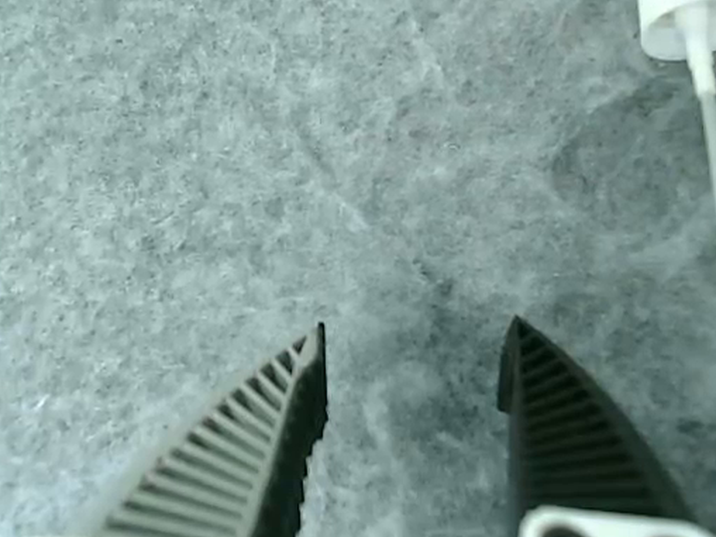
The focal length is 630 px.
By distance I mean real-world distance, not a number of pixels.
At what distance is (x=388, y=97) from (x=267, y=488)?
102 mm

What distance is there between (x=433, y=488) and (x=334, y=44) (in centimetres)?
11.0

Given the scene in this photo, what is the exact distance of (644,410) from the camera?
0.131 metres

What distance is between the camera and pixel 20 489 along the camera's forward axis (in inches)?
6.28

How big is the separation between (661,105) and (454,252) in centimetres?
5.8

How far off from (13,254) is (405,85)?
0.111 meters

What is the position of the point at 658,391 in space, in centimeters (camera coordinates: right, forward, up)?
(6.3, 13.1, -2.6)

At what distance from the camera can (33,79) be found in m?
0.183

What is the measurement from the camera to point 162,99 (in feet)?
0.564

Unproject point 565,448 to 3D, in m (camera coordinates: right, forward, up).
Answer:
(0.032, 0.097, -0.028)

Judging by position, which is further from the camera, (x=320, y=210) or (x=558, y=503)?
(x=320, y=210)

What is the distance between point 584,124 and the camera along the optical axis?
14.5 cm

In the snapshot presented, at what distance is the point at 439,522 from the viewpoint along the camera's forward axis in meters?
0.136

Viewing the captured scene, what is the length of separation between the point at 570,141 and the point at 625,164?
0.013 metres

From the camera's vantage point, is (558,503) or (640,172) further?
(640,172)

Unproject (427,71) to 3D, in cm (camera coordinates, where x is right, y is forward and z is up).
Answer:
(1.7, 15.6, 4.9)

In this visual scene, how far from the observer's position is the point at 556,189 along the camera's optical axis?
14.4 cm

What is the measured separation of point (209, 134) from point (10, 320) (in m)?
0.069

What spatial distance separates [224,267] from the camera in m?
0.159

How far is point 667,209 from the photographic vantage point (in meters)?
0.138

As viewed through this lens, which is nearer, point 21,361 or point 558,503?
point 558,503
